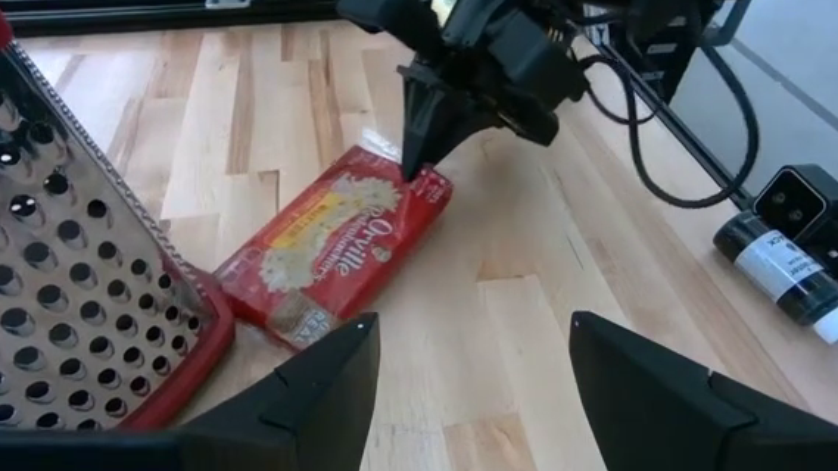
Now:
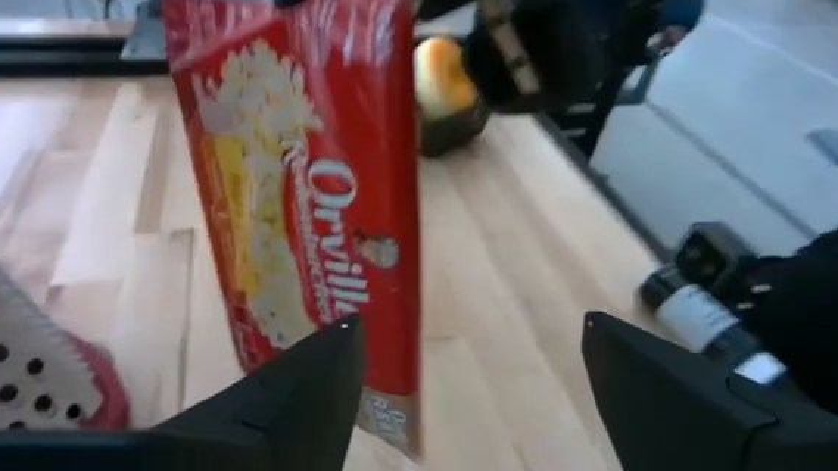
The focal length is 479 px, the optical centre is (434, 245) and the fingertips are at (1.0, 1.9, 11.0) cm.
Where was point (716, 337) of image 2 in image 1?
[799, 283]
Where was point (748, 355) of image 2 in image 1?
[832, 303]
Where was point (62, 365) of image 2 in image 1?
[183, 283]
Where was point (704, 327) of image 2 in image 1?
[787, 273]
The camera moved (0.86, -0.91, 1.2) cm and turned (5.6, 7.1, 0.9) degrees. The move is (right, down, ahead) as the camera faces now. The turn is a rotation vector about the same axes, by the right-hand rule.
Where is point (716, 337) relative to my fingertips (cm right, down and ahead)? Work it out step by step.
Match in image 1: (799, 283)
Lens distortion: small, but the point shifts too little to triangulate reliably
Depth ≈ 30.4 cm
Right of the camera ≈ 18.1 cm
Down from the camera ≈ 5.9 cm
From the fingertips = (right, down, depth) - fingertips = (18.1, 5.9, 30.4) - (1.0, 1.9, 11.0) = (17.1, 4.0, 19.4) cm
Would closing now pinch that exact spot? no
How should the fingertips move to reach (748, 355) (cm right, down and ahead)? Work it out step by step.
Match in image 1: (832, 303)
Lens distortion: small, but the point shifts too little to triangulate reliably
Depth ≈ 29.5 cm
Right of the camera ≈ 19.6 cm
Down from the camera ≈ 6.9 cm
From the fingertips = (right, down, depth) - fingertips = (19.6, 6.9, 29.5) - (1.0, 1.9, 11.0) = (18.6, 5.0, 18.5) cm
Would closing now pinch that exact spot? no
